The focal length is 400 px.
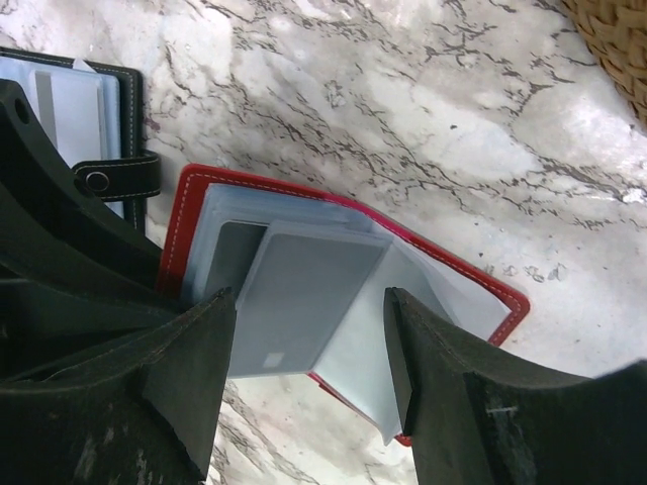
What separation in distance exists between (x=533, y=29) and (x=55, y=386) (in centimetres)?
17.2

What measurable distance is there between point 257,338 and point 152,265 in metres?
0.056

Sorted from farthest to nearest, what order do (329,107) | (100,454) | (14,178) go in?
(329,107), (14,178), (100,454)

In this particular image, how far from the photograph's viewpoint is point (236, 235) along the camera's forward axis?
0.477 ft

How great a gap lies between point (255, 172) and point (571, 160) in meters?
0.138

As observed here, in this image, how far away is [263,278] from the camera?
159 mm

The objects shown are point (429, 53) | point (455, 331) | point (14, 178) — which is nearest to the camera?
point (455, 331)

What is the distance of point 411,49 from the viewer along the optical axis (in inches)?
6.16

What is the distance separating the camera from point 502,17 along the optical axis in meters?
0.143

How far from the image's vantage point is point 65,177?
0.142 meters

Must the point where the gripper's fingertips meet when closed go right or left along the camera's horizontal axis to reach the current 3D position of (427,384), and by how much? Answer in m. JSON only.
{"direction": "right", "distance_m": 0.029}

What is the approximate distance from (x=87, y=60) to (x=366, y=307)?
20.2 centimetres

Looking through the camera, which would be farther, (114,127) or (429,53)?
(114,127)

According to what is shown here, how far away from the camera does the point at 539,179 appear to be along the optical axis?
0.503 feet

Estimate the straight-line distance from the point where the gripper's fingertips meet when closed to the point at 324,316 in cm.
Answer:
4.2

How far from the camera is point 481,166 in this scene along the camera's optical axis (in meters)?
0.159

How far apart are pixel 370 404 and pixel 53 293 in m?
0.140

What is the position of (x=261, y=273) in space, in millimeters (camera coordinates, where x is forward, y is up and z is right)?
(157, -11, -26)

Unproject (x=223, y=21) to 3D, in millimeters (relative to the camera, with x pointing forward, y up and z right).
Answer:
(182, 103, -48)

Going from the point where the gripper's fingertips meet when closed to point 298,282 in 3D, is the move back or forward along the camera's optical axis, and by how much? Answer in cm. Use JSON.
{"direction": "forward", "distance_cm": 1.9}

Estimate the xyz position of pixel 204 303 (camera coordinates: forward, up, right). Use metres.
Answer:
(0.126, -0.019, -0.039)

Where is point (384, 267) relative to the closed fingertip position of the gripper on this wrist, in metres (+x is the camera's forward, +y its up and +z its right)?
(0.028, 0.010, 0.032)

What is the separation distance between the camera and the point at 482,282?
170 millimetres

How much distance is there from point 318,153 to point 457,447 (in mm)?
140

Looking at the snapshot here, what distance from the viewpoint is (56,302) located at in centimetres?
12.7

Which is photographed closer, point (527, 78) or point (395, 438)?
point (527, 78)
